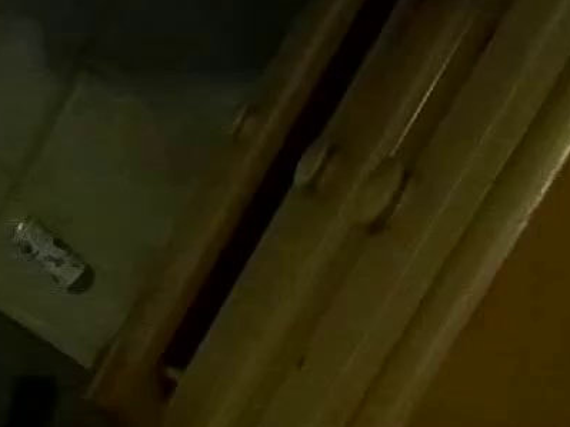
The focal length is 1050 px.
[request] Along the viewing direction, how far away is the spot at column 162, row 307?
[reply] 107.3 centimeters
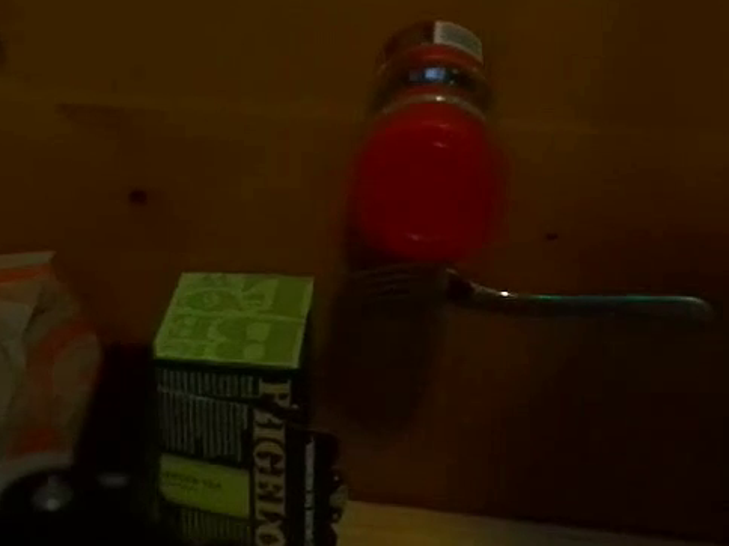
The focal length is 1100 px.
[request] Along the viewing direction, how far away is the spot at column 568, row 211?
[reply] 53.9 centimeters
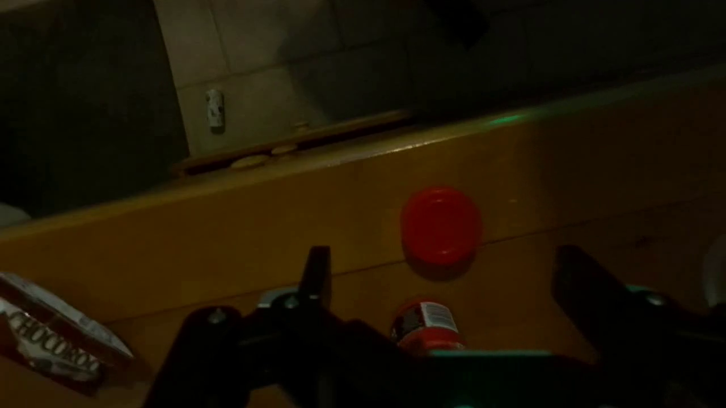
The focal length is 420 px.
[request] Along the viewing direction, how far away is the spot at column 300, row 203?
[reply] 29.4 centimeters
